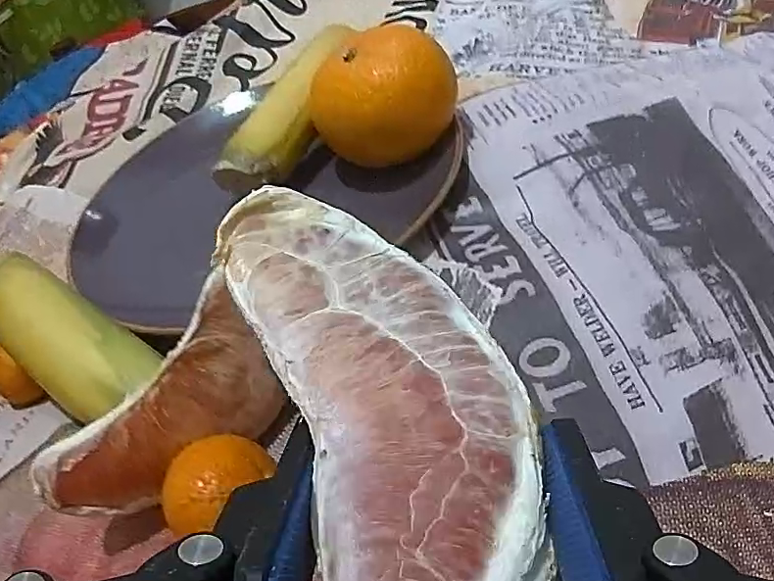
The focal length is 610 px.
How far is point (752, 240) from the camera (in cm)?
21.9
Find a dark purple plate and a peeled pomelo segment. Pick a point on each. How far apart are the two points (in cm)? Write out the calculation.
Dark purple plate: at (141, 252), depth ≈ 26.3 cm
Peeled pomelo segment: at (429, 508), depth ≈ 9.9 cm
Offset in the image plane ≈ 14.7 cm
Depth offset = 26.3 - 9.9 = 16.4 cm
Total distance = sqrt(offset in the image plane^2 + depth offset^2) = sqrt(14.7^2 + 16.4^2) = 22.0 cm
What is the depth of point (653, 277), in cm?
20.0
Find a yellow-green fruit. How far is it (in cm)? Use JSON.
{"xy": [86, 363], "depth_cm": 17.5}
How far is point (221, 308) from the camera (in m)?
0.162
